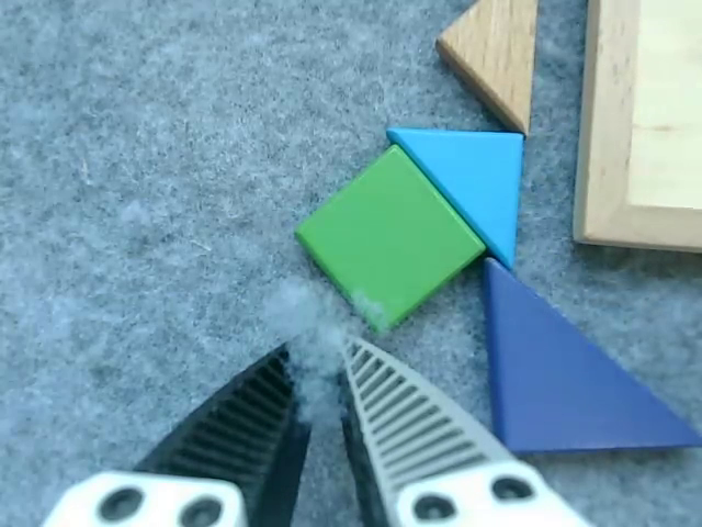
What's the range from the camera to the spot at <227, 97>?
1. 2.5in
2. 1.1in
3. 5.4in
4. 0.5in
3. 5.4in
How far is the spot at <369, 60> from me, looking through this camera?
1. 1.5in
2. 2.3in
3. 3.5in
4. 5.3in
4. 5.3in
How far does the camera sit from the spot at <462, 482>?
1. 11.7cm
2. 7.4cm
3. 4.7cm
2. 7.4cm
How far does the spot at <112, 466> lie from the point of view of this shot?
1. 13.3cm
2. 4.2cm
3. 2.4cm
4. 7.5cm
1. 13.3cm
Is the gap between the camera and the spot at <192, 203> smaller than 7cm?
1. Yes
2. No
2. No
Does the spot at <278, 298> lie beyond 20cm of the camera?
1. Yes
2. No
2. No
